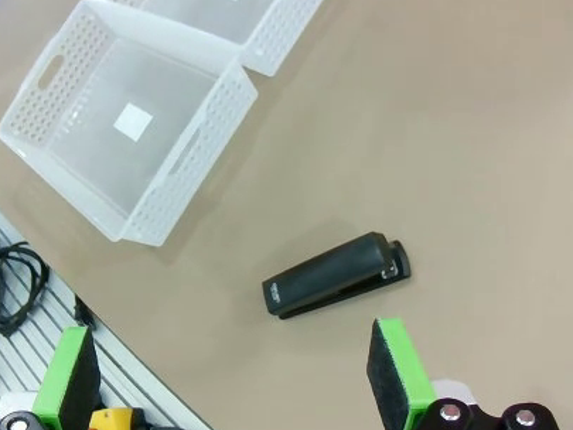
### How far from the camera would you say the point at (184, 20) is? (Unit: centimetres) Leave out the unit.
60.3

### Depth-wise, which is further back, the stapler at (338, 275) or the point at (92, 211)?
point at (92, 211)

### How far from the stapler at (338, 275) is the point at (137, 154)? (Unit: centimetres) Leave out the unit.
29.6

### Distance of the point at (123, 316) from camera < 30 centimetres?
Nope.

